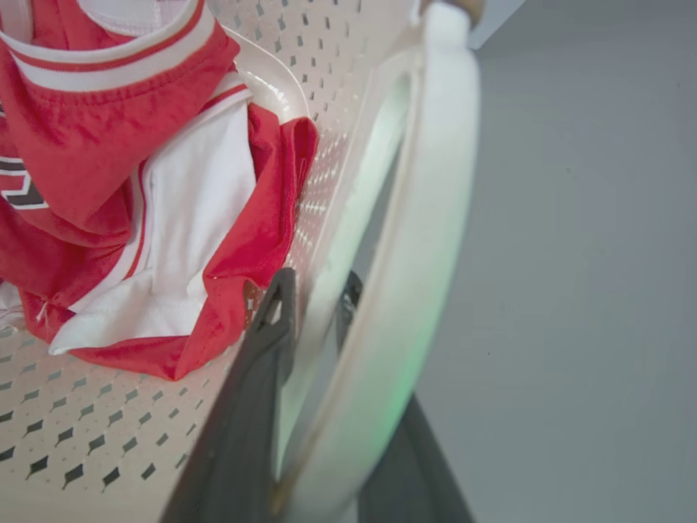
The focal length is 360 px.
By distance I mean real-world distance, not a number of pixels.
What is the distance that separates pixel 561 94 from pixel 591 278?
0.699 ft

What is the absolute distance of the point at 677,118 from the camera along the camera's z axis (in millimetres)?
447

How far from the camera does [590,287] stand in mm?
426

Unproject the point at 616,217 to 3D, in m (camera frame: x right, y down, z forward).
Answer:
(0.308, -0.051, 0.439)

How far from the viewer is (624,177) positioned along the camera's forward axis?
44.1 centimetres

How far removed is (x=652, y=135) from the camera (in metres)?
0.444

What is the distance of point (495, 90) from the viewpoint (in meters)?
0.420

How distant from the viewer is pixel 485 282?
373 millimetres

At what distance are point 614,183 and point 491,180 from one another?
0.148 metres

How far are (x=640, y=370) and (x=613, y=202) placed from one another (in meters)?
0.192

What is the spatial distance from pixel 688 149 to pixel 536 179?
7.82 inches

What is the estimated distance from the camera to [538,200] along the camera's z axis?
42.7cm

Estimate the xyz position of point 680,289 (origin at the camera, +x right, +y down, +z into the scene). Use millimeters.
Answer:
(382, 32, 441)

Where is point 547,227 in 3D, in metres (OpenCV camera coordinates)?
(0.222, -0.038, 0.426)

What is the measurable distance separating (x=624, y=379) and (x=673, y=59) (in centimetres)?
38.1

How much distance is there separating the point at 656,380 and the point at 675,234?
0.561 feet

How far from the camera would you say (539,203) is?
16.81 inches

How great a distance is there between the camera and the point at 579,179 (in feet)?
1.425
